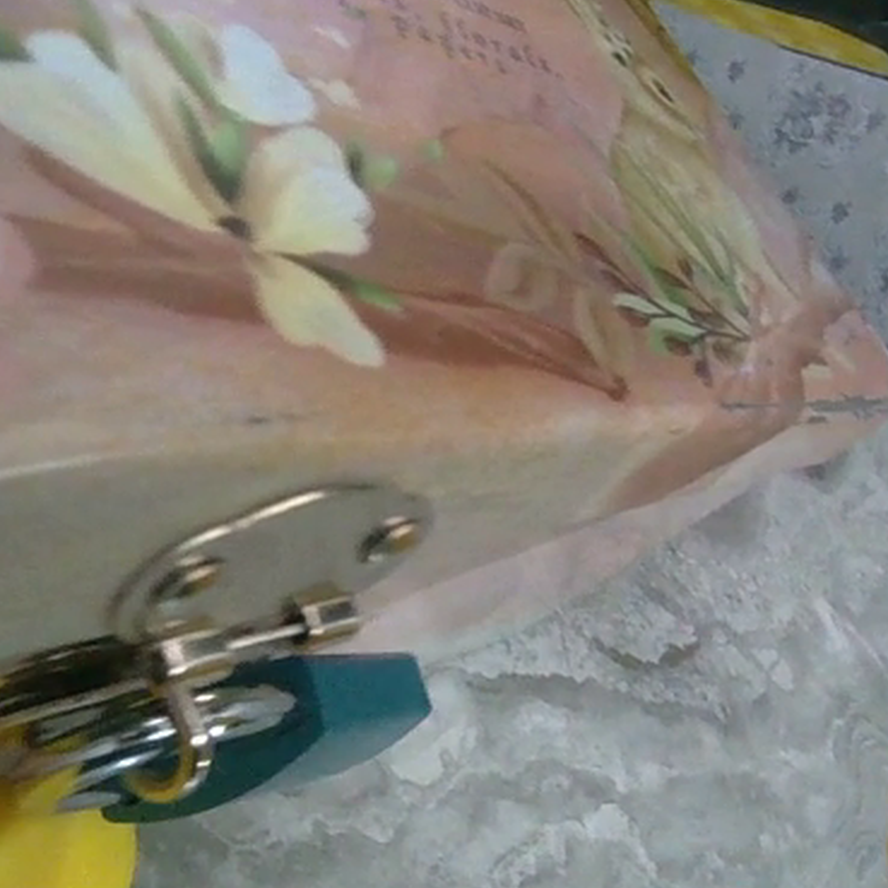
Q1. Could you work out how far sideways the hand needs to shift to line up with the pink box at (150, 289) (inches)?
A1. 0.8 in to the left

